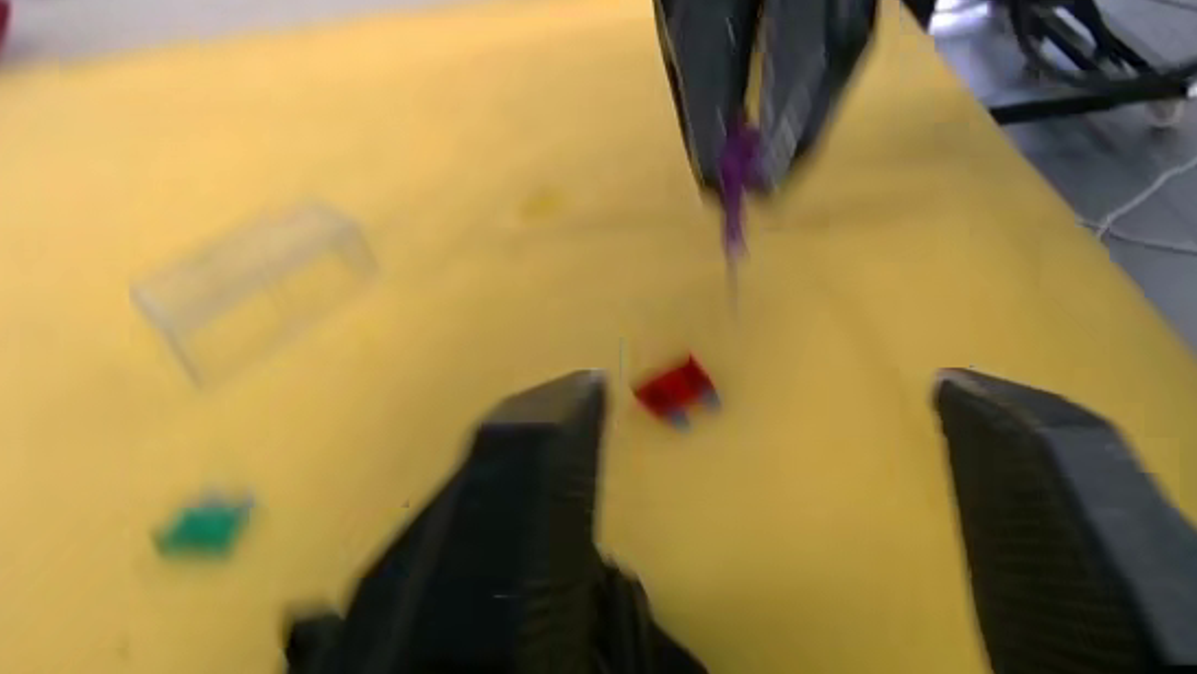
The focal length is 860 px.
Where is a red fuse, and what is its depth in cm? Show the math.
Position in the image: (675, 388)
Edge pixels: (649, 411), (706, 374)
Size in the image = √((706 - 649)² + (411 - 374)²) = 68 px
Physical size ≈ 1.9 cm
Depth = focal length × physical size / size in the image = 860 × 1.9 / 68 = 24.0 cm
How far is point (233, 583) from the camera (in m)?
0.21
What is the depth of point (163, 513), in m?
0.23
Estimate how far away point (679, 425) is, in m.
0.23
